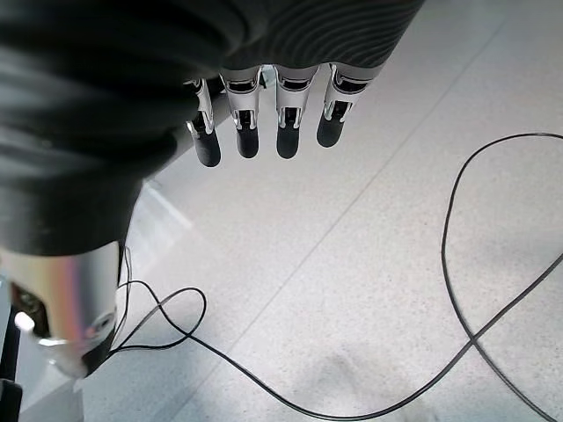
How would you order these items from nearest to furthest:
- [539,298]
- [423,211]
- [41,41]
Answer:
[41,41]
[539,298]
[423,211]

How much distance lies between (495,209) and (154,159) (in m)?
0.608

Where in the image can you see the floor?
(369, 264)

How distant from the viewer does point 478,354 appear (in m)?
0.377

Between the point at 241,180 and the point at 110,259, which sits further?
the point at 241,180

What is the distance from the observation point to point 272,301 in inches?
21.95

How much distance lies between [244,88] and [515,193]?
0.583m

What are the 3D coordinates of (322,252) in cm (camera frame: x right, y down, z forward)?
(11.6, 6.2, 57.7)

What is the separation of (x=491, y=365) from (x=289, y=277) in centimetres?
33.6

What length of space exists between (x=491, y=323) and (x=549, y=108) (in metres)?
0.492

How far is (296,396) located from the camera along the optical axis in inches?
16.65

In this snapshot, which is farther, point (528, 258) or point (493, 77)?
point (493, 77)

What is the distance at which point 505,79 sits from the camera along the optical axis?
25.73 inches

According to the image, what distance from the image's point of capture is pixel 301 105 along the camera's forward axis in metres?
0.151

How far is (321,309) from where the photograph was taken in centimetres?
50.7

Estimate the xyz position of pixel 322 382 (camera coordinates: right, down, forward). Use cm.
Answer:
(8.5, 24.6, 42.5)

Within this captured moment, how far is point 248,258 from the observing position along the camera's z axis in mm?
650

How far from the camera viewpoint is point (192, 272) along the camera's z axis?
698mm
